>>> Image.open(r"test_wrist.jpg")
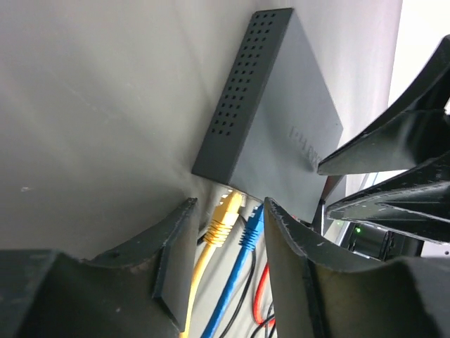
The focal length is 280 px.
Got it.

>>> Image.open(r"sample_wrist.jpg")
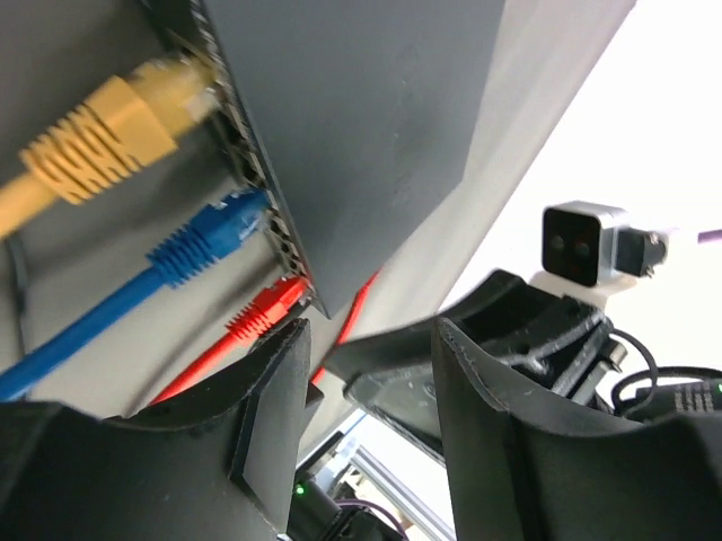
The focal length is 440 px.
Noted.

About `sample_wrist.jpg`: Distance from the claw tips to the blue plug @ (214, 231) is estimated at 59 mm.
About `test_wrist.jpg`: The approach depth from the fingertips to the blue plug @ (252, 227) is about 13 mm.
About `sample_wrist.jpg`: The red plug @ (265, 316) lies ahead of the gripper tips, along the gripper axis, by 14 mm.
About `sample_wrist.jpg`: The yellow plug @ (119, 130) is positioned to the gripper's left.
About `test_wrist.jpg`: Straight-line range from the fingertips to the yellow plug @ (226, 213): 13 mm.
